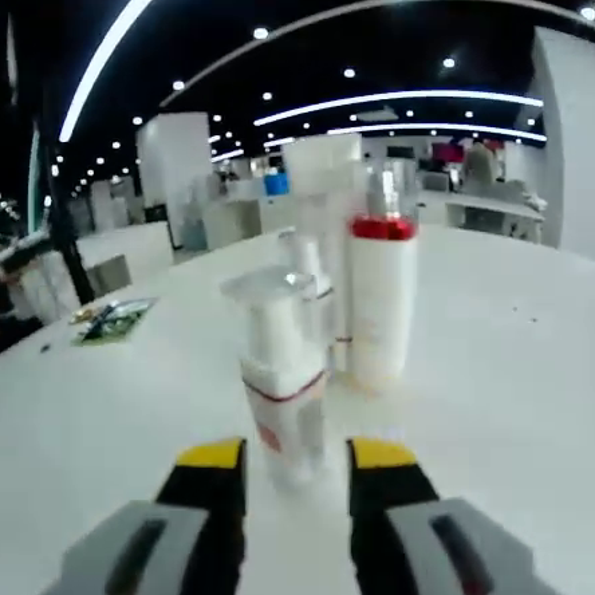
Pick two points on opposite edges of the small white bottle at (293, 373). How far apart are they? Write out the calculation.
Real size ≈ 3.2 cm
Opposite edges: (244, 384), (324, 367)
Size in pixels = √((324 − 244)² + (384 − 367)²) = 82 px
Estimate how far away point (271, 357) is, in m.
0.097
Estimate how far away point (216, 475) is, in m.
0.076
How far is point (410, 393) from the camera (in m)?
0.197
